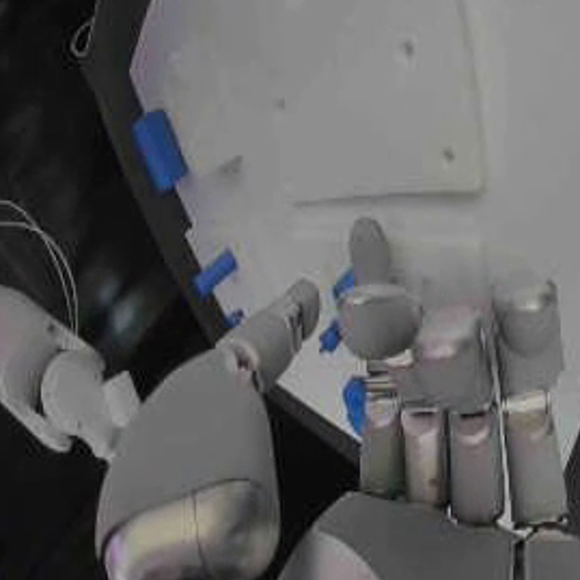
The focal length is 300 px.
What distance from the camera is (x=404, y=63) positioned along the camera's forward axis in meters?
0.08

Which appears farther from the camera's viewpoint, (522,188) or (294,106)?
(294,106)

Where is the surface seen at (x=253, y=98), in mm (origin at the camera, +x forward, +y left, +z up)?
(154, 23, 85)

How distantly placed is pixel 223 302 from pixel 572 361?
34.1cm

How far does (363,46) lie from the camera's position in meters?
0.09

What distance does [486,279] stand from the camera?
0.10 m

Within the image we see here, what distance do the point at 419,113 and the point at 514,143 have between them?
3.2 centimetres

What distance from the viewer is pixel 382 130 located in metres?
0.10

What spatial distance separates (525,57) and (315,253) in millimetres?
129

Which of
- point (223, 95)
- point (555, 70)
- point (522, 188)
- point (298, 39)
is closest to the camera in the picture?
point (555, 70)

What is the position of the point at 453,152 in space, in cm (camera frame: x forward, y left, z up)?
(8.2, -5.1, 3.8)

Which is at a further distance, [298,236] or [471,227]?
[298,236]

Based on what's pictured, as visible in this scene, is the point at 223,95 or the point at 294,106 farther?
the point at 223,95

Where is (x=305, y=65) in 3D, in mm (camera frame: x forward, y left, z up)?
(112, -3, 76)

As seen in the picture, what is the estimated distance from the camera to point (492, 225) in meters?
0.09

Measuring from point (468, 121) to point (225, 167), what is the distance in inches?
7.08

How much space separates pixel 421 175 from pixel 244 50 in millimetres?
108

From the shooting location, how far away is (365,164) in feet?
0.37

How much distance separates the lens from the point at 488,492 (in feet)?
0.21

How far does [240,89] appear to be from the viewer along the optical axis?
0.16 metres

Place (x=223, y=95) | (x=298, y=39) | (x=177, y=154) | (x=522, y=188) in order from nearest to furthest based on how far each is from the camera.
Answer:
1. (x=522, y=188)
2. (x=298, y=39)
3. (x=223, y=95)
4. (x=177, y=154)

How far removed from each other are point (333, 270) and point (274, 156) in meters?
0.06

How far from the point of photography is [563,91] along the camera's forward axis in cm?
5.2
